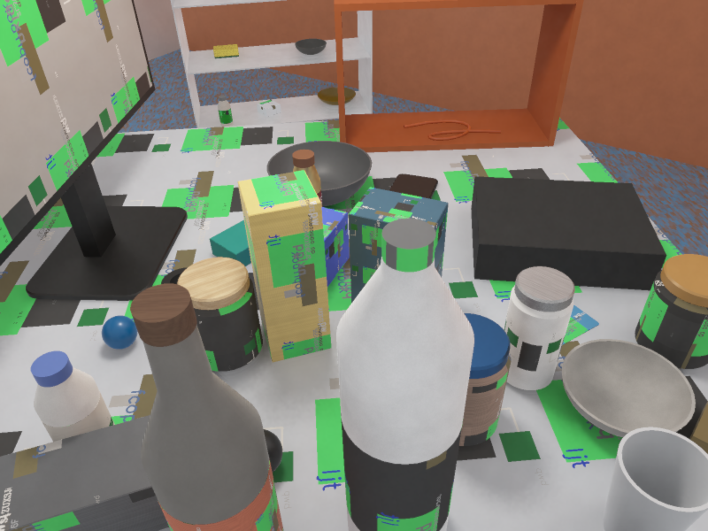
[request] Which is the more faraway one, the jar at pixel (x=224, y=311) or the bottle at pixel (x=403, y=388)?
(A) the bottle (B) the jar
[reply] B
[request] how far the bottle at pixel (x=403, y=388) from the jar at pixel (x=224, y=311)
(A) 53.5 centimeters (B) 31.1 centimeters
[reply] B
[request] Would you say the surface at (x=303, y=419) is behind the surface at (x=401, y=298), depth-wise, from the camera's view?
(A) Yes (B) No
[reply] A
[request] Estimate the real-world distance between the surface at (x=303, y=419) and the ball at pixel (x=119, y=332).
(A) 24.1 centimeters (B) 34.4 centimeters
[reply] A
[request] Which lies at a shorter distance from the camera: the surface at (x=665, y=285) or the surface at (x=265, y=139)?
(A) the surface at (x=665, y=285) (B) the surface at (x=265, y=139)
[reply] A
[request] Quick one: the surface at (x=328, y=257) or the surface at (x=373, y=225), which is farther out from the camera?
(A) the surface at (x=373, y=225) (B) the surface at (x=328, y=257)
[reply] B
